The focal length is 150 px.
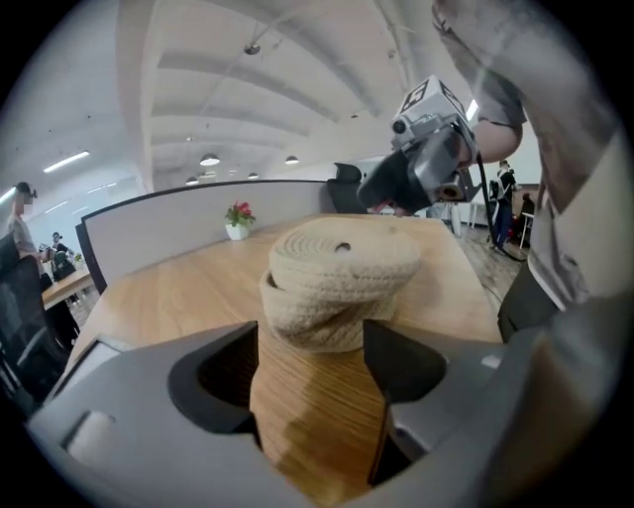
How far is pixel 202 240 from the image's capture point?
0.538m

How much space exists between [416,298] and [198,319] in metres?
0.297

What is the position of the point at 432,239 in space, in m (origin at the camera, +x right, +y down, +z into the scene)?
(0.352, -0.036, 0.372)

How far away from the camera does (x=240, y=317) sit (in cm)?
17.3

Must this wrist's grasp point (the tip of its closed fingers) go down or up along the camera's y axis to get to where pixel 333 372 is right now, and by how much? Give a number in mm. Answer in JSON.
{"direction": "down", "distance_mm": 46}

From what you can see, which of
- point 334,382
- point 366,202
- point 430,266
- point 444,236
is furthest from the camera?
point 444,236

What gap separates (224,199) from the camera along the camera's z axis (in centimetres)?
58.5

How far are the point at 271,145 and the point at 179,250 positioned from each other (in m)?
7.008

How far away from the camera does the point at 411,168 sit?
100 millimetres

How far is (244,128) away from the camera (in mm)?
3875

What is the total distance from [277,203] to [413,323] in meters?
0.837

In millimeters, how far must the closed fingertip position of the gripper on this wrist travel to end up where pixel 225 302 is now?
171

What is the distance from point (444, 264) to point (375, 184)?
22.5 centimetres

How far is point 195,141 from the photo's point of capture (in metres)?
3.449

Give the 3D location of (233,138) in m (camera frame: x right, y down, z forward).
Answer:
(-2.858, -4.059, 4.205)

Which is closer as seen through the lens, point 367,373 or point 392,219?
point 367,373

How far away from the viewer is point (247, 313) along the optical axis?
0.180 m

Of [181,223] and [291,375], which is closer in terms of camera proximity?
[291,375]

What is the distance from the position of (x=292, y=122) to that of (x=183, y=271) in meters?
6.184

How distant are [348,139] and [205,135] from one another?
496.1 cm

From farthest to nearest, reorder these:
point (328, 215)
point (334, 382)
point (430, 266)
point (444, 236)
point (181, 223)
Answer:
point (328, 215), point (181, 223), point (444, 236), point (430, 266), point (334, 382)

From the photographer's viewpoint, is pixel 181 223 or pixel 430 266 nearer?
pixel 430 266

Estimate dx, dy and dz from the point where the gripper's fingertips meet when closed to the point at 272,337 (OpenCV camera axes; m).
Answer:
(-0.051, 0.038, 0.032)

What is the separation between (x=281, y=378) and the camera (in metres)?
0.101

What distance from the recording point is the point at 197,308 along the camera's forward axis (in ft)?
0.616

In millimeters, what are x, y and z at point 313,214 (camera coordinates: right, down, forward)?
(2, -270, 1071)

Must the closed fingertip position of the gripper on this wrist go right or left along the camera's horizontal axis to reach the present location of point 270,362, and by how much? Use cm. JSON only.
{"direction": "left", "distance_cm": 4.6}
